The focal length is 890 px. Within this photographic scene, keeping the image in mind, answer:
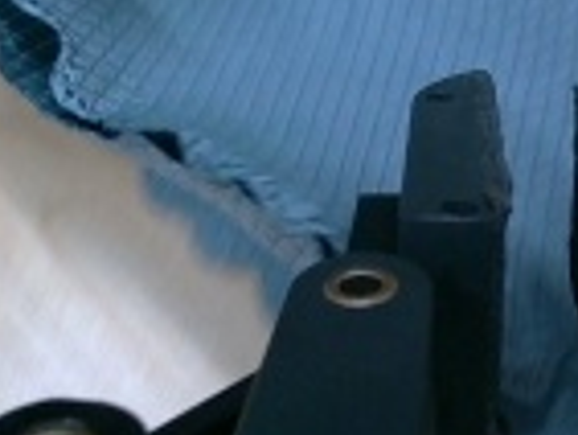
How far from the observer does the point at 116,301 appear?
0.465ft

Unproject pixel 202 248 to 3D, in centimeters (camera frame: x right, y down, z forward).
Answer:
(-1.2, 0.4, 14.1)

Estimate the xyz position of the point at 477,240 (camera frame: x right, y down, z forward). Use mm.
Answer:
(15, 2, 72)

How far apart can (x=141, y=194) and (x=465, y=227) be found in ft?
0.28

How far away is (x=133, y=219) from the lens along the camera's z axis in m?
0.15

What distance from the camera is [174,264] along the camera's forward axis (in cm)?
14.2

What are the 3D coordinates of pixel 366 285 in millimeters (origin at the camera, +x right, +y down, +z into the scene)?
(6, 5, 69)

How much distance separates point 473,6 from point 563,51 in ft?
0.05

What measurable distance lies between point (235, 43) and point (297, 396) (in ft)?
0.27

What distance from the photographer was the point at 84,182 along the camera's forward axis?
151 millimetres

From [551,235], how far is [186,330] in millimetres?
56

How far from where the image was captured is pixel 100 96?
0.385 feet

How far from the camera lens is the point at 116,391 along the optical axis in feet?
0.45

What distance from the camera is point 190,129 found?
117mm

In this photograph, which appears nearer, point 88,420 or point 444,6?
point 88,420

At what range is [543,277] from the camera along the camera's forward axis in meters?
0.11

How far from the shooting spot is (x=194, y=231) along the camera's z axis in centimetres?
14.3

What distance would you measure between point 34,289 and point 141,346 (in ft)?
0.07

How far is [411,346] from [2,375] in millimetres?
96
